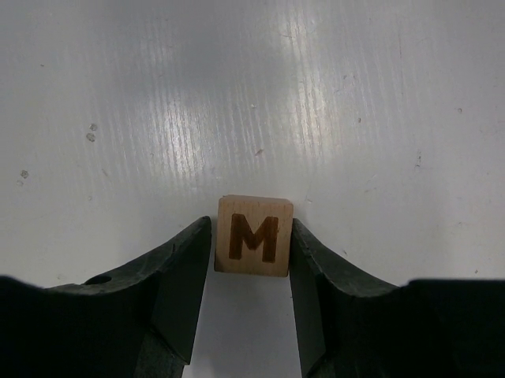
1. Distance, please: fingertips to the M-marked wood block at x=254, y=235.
2.7 centimetres
